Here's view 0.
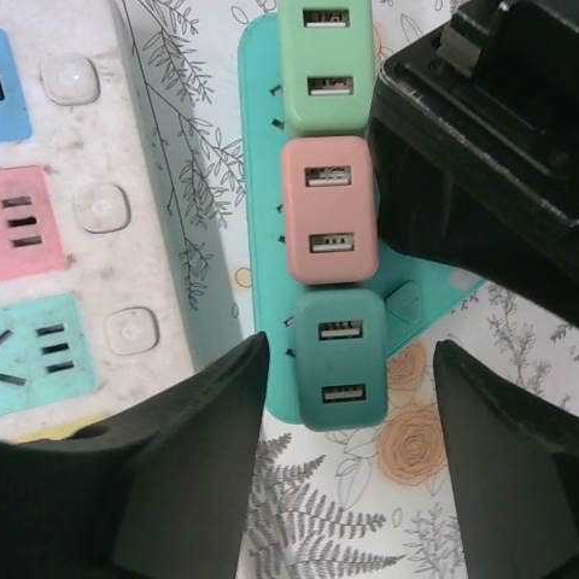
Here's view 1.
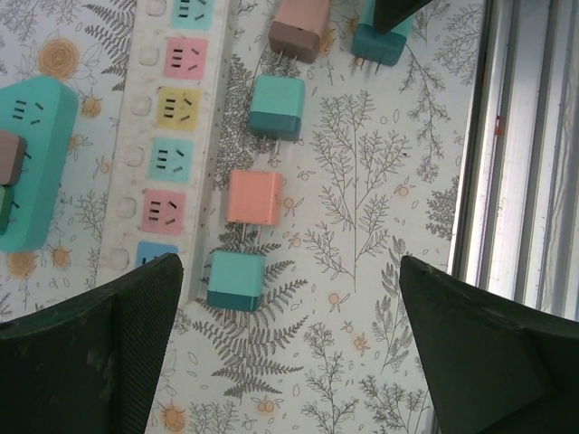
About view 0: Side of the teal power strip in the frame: right.
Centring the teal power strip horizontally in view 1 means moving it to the right.
